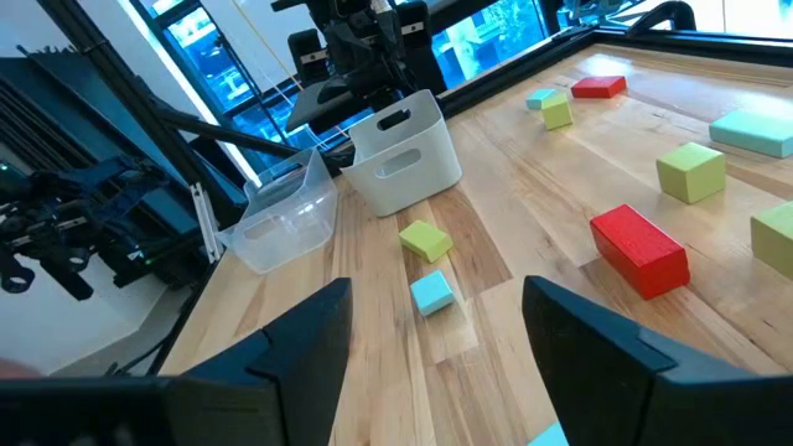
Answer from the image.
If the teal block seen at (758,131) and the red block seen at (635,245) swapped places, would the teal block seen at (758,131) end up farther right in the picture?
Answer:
no
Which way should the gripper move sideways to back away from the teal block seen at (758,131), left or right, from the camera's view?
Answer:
left
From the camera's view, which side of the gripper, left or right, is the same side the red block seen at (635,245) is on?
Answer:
right
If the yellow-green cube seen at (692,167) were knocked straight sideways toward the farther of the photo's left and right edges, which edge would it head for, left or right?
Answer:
left
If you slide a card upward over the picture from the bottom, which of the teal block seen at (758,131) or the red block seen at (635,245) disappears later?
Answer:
the teal block
